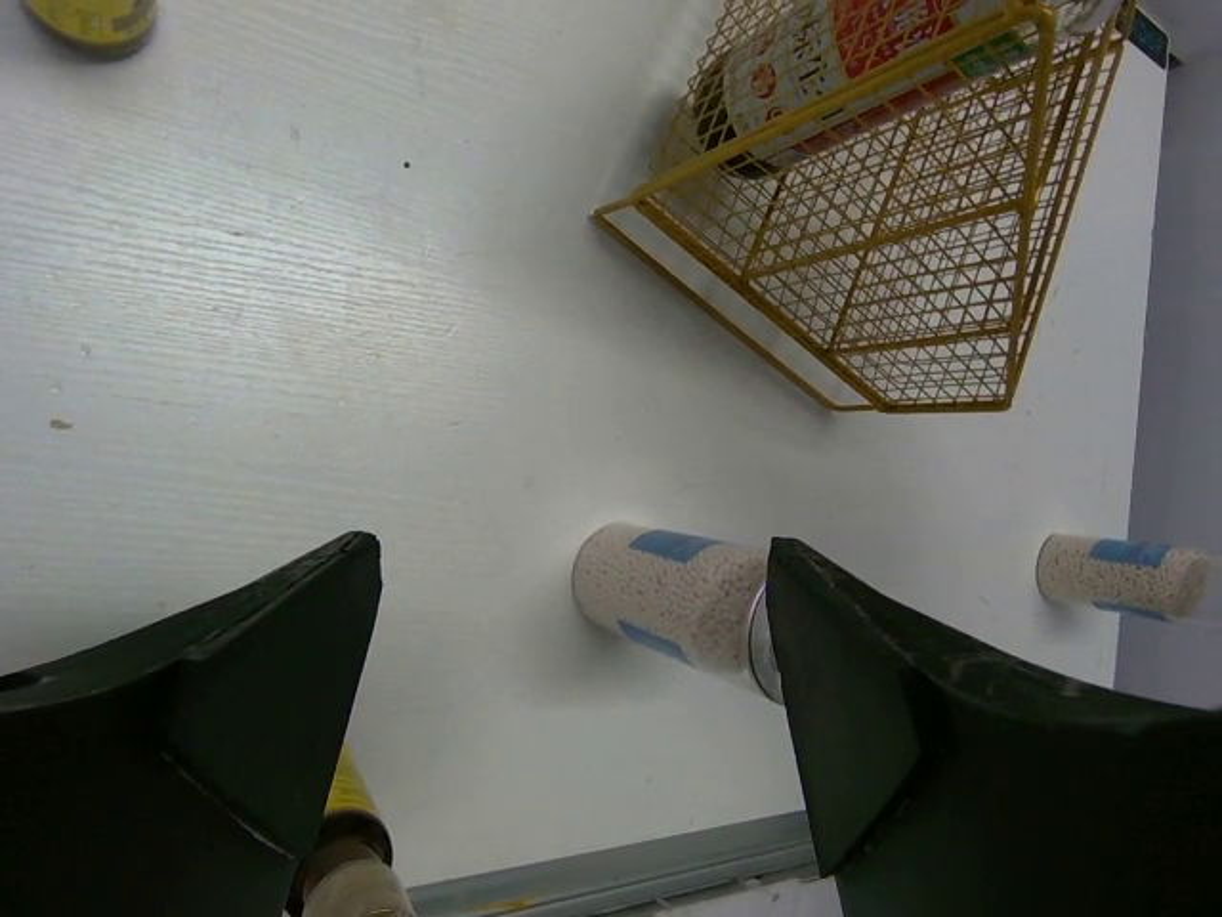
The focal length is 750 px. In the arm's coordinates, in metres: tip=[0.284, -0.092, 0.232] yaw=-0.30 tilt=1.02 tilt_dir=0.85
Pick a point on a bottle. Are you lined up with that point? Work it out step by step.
Bottle: at (107, 37)
Going straight down, the gripper lands at: (316, 505)
Error right in the picture ≈ -0.079 m
Error up in the picture ≈ 0.172 m
Picture right, in the arm's axes = (cos(yaw), sin(yaw)) = (cos(-0.30), sin(-0.30)) = (0.955, -0.296)
Picture up, in the arm's axes = (-sin(yaw), cos(yaw)) = (0.296, 0.955)
Move = error right * picture right + error up * picture up = -0.079 * (0.955, -0.296) + 0.172 * (0.296, 0.955) = (-0.025, 0.188) m
Target = tip + move = (0.284, -0.092) + (-0.025, 0.188) = (0.259, 0.096) m
Distance to move = sqrt((-0.025)^2 + 0.188^2) = 0.190 m
Lined up (within 0.02 m)? 0.190 >= 0.02, so no
